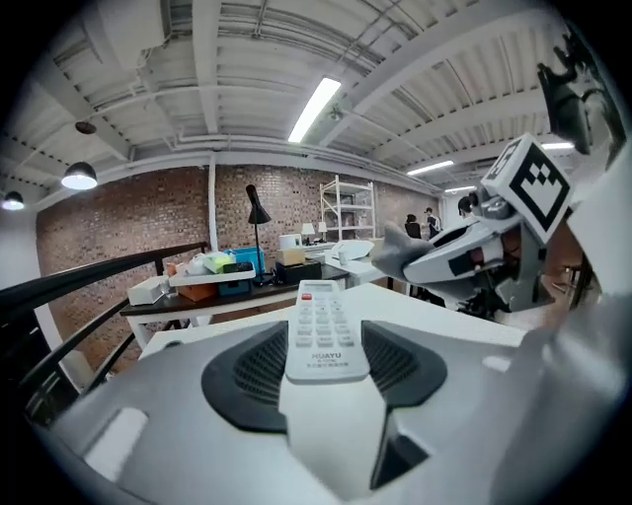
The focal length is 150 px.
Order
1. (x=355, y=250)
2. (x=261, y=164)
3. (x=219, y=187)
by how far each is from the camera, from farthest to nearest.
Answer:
(x=261, y=164) → (x=219, y=187) → (x=355, y=250)

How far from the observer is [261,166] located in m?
2.50

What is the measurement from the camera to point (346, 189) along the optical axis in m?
2.90

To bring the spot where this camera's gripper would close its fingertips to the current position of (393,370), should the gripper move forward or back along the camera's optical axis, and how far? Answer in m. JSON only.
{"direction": "back", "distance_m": 0.051}

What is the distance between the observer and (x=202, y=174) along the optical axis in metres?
2.07

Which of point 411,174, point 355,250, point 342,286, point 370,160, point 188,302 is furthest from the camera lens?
point 411,174

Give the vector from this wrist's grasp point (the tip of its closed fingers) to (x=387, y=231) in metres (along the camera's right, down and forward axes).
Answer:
(0.070, -0.075, 0.051)

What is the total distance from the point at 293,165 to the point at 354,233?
200.8cm

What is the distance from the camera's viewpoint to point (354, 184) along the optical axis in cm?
269.4

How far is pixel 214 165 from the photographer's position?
2.03 meters

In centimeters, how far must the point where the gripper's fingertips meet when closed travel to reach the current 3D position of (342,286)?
74.5

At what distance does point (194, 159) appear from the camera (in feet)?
6.28

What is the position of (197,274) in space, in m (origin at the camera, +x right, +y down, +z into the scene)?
(-0.550, 0.113, 0.564)

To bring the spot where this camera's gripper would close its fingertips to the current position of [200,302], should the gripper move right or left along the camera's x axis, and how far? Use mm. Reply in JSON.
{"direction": "left", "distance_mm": 509}

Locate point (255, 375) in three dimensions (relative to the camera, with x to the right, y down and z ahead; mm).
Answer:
(-31, 61, 57)

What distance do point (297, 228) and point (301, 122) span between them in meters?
1.83

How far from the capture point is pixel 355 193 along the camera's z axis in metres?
3.38

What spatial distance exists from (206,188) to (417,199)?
245.24 inches

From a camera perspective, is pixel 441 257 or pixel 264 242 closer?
pixel 441 257

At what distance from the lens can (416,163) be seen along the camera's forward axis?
3644mm

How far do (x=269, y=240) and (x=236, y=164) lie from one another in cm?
153.3

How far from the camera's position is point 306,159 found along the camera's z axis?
9.334ft

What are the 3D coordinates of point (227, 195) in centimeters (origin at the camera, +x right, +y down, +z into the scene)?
(-160.0, -94.5, 228.7)

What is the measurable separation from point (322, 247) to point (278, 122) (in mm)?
2269

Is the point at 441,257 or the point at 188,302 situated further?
the point at 188,302

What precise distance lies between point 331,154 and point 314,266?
9.120ft
